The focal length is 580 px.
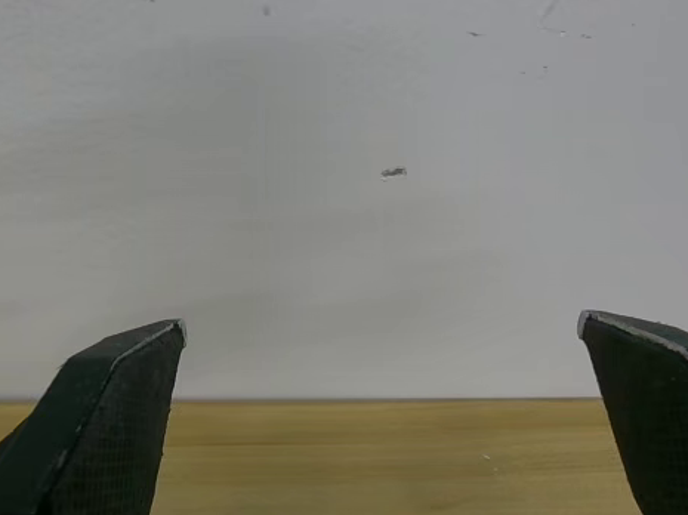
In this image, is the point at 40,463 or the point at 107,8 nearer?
the point at 40,463

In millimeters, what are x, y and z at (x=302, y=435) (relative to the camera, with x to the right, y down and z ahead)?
(-15, 65, 209)

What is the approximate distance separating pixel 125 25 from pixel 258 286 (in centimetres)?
10.2

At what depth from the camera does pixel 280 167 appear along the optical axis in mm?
218

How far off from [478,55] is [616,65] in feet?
0.174

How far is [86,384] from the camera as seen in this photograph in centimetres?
7.0

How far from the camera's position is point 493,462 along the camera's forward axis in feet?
0.696

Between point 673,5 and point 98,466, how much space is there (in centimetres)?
22.7

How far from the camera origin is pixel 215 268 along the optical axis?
224 mm

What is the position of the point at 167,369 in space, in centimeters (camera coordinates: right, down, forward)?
(-2.8, 1.8, 9.3)

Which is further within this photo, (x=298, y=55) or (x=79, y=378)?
(x=298, y=55)

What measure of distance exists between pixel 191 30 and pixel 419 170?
0.315 feet

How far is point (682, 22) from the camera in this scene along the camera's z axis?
0.207 meters

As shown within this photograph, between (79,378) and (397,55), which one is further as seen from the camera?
(397,55)

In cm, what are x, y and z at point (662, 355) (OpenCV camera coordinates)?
(4.4, 1.4, 7.9)

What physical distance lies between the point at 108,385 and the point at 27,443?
0.035 ft

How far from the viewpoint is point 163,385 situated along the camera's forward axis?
0.089 m

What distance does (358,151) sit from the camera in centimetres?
21.9

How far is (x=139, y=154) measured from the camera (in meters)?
0.209

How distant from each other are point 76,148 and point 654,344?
7.63 inches

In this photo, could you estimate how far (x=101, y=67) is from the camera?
0.638 feet
